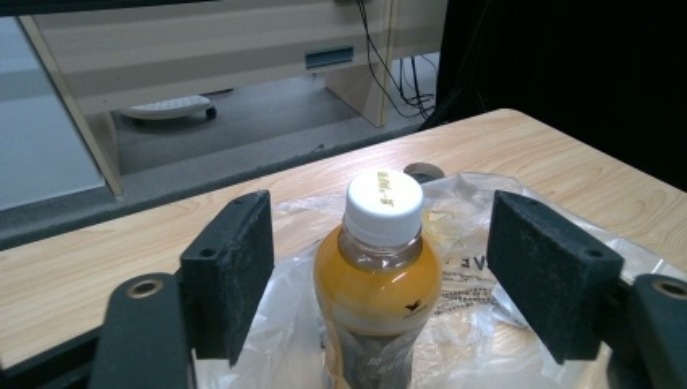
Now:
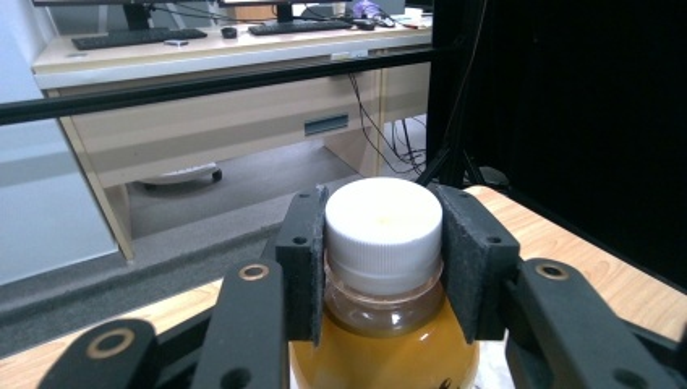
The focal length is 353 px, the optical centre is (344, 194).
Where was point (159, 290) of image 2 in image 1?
hidden
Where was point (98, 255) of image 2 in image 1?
[83, 188]
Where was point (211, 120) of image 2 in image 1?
[202, 44]
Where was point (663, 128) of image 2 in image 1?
out of view
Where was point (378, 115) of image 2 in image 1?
[386, 51]
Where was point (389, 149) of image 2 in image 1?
[396, 91]
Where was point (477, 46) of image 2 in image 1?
out of view
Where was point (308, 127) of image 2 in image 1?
[309, 59]
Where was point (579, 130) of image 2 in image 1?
[609, 69]
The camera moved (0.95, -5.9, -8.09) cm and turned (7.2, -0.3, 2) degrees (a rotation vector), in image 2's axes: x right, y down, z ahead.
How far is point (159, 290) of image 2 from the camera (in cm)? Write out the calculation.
In image 1: hidden, so can't triangulate
Depth by eye ≈ 125.7 cm
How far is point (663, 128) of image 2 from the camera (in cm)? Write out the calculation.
In image 1: out of view, so can't triangulate
Depth by eye ≈ 103.3 cm
